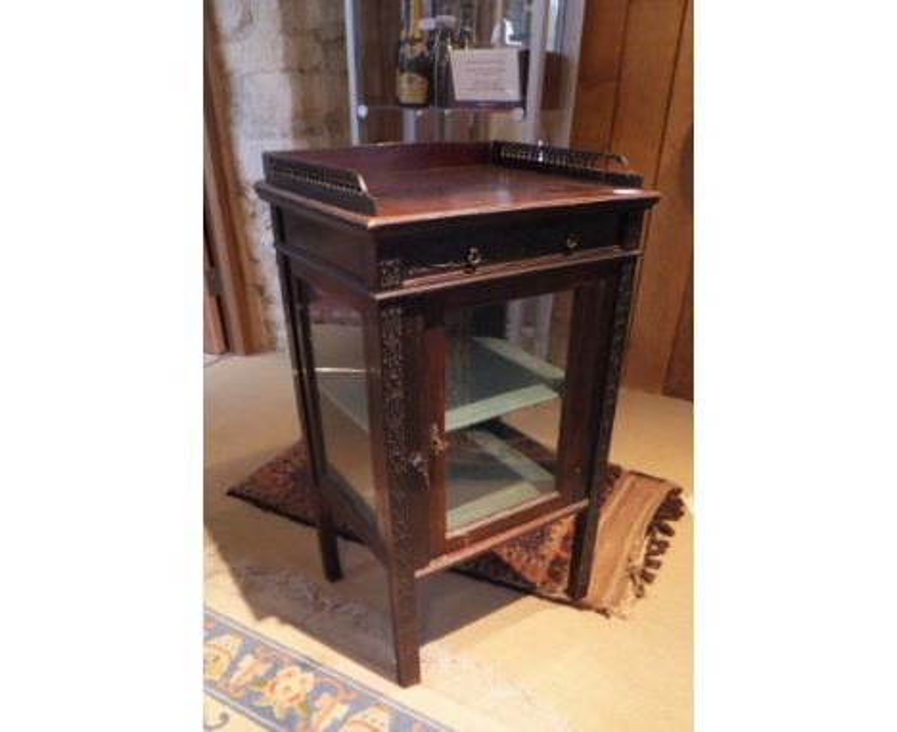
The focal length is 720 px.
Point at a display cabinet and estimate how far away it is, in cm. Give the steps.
Location: (453, 345)
Opposite edges: (418, 679), (457, 146)
Span in the image = √((457 - 418)² + (679 - 146)²) = 534 px
Actual span ≈ 89.2 cm
Depth = focal length · actual span / span in the image = 720 · 89.2 / 534 = 120.3 cm
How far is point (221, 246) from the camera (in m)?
2.473
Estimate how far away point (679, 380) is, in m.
2.386
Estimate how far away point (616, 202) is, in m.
1.116
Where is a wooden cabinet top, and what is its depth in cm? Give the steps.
Location: (445, 181)
Opposite edges: (257, 184), (641, 181)
Span in the image = √((641 - 257)² + (184 - 181)²) = 384 px
Actual span ≈ 64.0 cm
Depth = focal length · actual span / span in the image = 720 · 64.0 / 384 = 120.0 cm
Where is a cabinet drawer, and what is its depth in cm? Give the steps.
Location: (497, 246)
Opposite edges: (380, 265), (639, 217)
Span in the image = √((639 - 380)² + (265 - 217)²) = 263 px
Actual span ≈ 39.0 cm
Depth = focal length · actual span / span in the image = 720 · 39.0 / 263 = 106.8 cm
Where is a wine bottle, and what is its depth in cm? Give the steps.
Location: (443, 62)
Opposite edges: (441, 106), (445, 16)
Span in the image = √((445 - 441)² + (106 - 16)²) = 90 px
Actual span ≈ 22.9 cm
Depth = focal length · actual span / span in the image = 720 · 22.9 / 90 = 183.2 cm
